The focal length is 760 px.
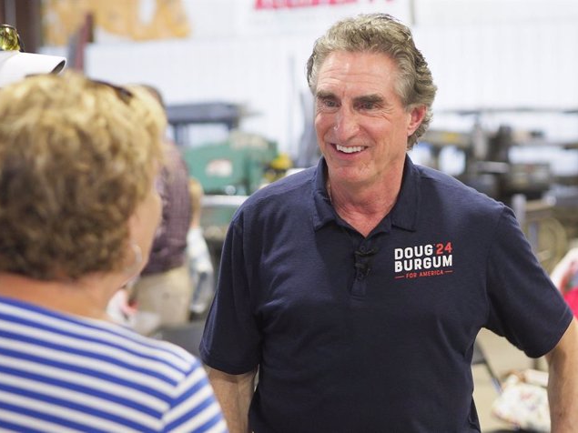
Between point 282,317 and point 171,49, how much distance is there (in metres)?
8.79

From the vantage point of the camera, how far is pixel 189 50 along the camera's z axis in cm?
989

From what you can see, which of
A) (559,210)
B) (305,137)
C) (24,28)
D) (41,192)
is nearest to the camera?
(41,192)

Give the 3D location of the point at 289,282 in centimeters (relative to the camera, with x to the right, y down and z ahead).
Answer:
(0, 14, 165)

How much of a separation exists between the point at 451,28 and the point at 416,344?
320 inches

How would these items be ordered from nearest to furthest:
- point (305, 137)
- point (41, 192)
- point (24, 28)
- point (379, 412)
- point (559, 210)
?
point (41, 192)
point (379, 412)
point (305, 137)
point (559, 210)
point (24, 28)

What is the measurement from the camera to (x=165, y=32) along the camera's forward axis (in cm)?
1021

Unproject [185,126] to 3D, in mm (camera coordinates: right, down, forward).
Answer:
(-1127, -974, 8270)

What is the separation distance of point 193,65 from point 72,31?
2.03m

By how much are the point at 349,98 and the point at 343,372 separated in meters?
0.59

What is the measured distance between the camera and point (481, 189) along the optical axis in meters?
7.05

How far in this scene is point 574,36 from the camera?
359 inches

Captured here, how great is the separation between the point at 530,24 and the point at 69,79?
8737mm

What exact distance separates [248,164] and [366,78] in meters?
4.54

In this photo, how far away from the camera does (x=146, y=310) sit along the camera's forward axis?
3971 millimetres

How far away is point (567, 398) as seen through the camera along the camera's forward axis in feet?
5.83

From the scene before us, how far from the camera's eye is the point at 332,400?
1.62m

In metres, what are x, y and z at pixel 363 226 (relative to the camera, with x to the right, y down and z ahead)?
(0.17, 0.02, 1.70)

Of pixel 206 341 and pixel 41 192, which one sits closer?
pixel 41 192

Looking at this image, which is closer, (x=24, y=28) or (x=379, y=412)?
(x=379, y=412)

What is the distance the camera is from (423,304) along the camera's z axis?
1614mm

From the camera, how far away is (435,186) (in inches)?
69.2

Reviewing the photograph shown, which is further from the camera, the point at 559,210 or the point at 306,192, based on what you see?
the point at 559,210
